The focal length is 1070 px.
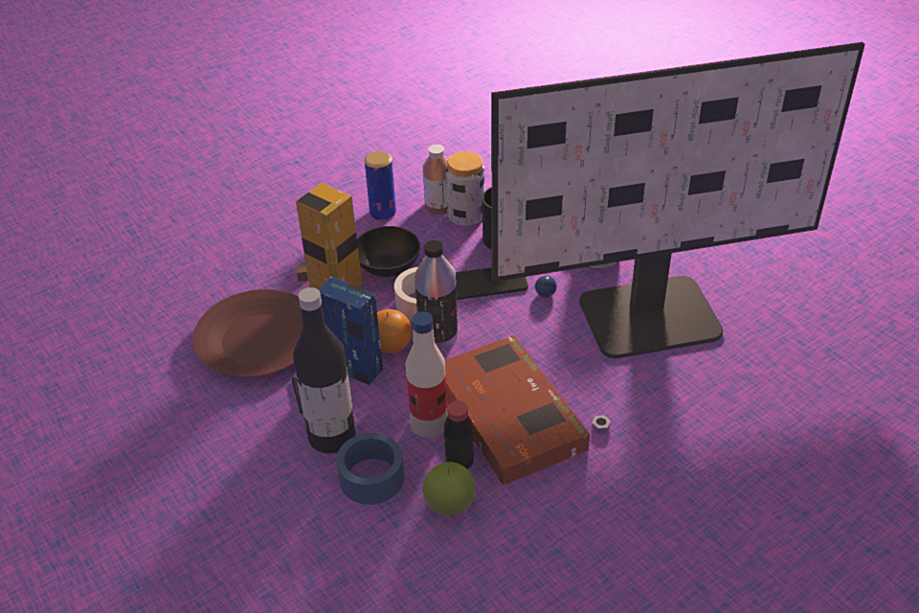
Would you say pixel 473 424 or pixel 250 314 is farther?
pixel 250 314

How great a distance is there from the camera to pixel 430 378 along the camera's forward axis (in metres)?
1.606

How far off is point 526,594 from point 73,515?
68.7 centimetres

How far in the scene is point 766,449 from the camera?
1661 mm

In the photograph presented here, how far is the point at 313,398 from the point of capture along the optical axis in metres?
1.593

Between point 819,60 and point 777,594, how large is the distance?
0.775 metres

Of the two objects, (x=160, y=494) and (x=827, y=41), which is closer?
(x=160, y=494)

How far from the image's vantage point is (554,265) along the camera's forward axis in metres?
1.748

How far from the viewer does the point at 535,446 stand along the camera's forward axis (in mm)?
1625

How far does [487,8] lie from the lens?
9.012ft

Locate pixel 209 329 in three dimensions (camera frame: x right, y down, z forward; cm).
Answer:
(-43.8, 4.1, 186.9)

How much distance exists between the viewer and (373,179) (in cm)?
203.8

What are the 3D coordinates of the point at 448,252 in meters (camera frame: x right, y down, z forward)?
(-0.021, -0.103, 2.031)

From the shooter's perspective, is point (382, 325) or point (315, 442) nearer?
point (315, 442)

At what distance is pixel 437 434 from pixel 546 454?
18.4cm

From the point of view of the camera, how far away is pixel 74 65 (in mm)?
2583

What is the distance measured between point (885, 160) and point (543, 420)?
1.049 m
